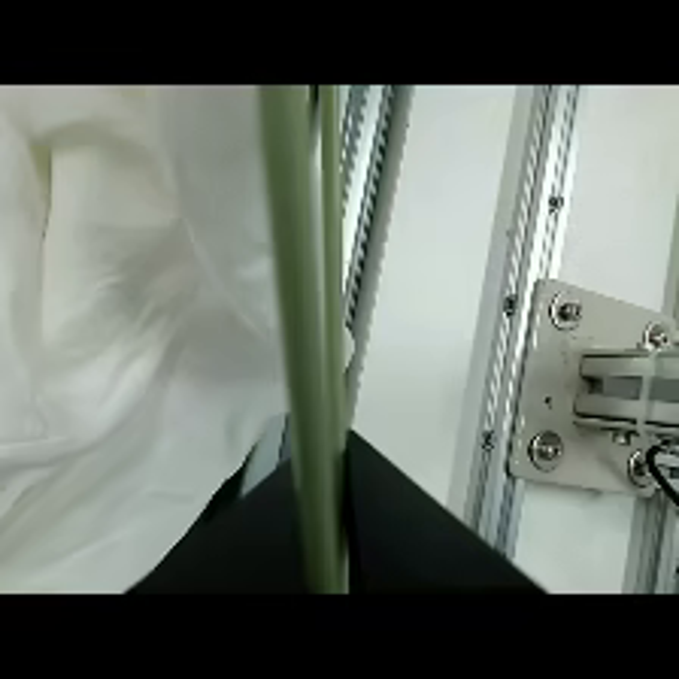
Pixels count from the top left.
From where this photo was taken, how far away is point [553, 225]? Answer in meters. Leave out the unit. 0.38
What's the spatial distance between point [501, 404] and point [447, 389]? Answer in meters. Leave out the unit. 0.03
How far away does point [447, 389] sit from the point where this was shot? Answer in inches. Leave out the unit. 14
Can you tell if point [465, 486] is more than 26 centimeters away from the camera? Yes.
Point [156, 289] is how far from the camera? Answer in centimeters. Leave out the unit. 29
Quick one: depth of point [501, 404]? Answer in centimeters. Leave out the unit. 36
